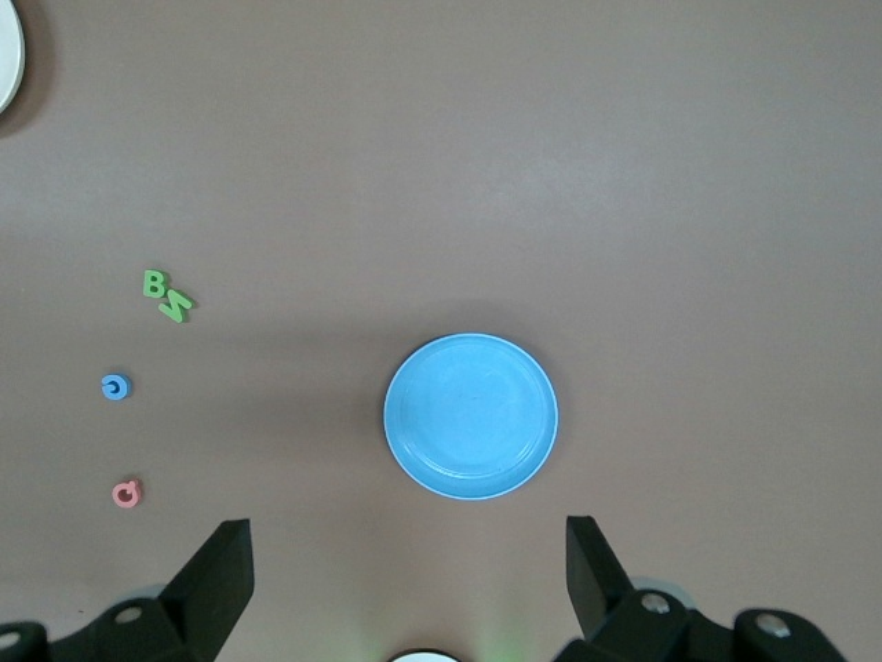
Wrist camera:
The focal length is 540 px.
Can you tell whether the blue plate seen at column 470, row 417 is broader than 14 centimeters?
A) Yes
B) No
A

